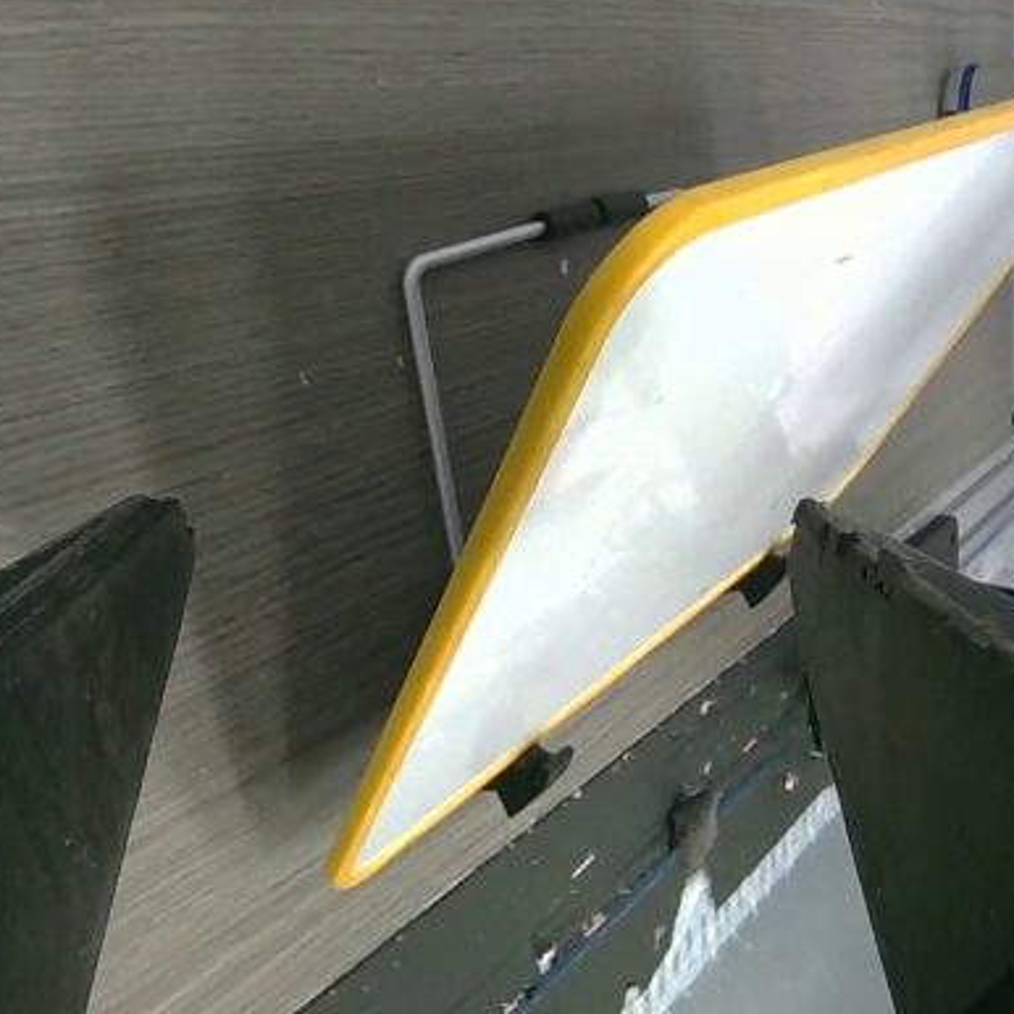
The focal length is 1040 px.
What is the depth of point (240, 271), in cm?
25.5
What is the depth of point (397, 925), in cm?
31.2
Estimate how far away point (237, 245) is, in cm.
25.3
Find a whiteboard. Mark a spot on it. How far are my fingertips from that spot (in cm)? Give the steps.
Where the fingertips would meet: at (486, 515), depth ≈ 14.9 cm
Whiteboard: at (760, 329), depth ≈ 20.6 cm
Forward = object depth - fingertip depth = 20.6 - 14.9 = 5.7 cm
Right of the fingertips ≈ 5.3 cm
Down from the fingertips ≈ -3.0 cm
Total distance = √(forward² + right² + down²) = √(5.7² + 5.3² + (-3.0)²) = 8.3 cm
